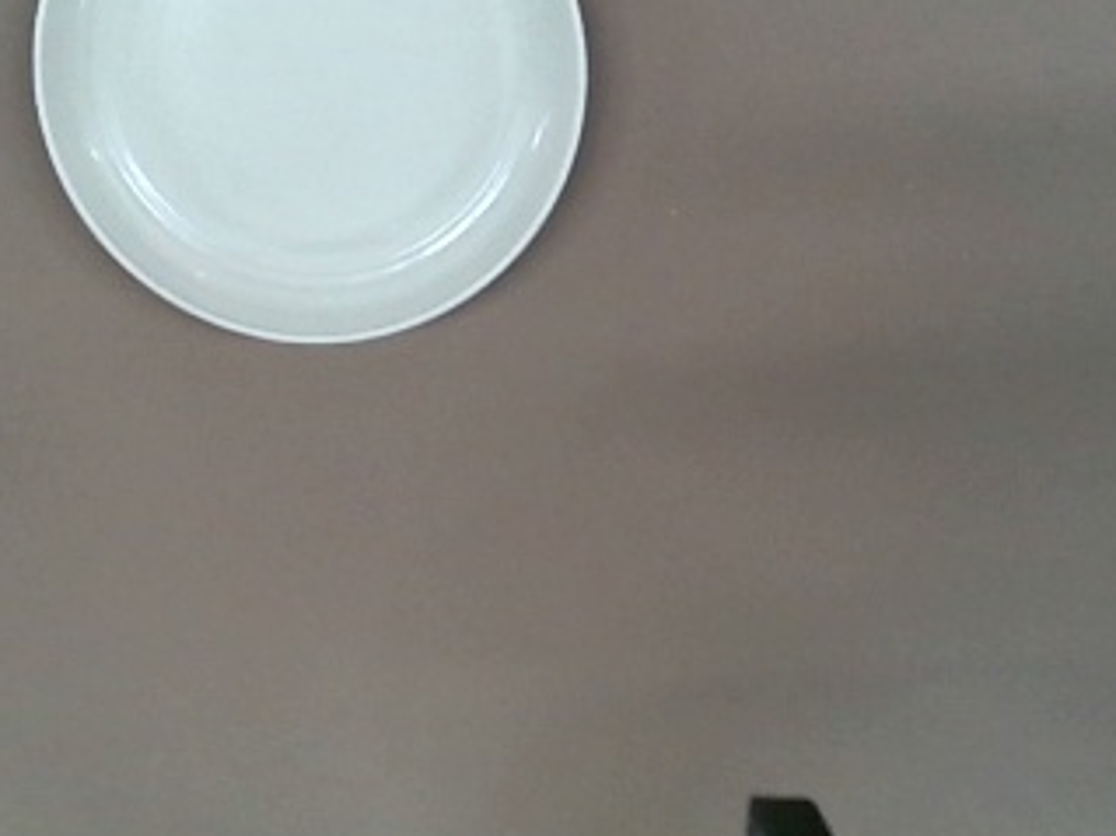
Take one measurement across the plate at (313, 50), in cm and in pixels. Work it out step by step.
True size ≈ 19.8 cm
Opposite edges: (36, 66), (585, 66)
Apparent size = 585 - 36 = 549 px
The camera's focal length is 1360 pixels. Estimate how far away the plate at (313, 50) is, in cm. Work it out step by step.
Distance = focal length × true size / apparent size = 1360 × 19.8 / 549 = 49.0 cm
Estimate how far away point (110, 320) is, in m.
0.54
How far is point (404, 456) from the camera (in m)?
0.56
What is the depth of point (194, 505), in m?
0.57
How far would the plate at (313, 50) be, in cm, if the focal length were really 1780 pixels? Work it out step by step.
Distance = focal length × true size / apparent size = 1780 × 19.8 / 549 = 64.2 cm
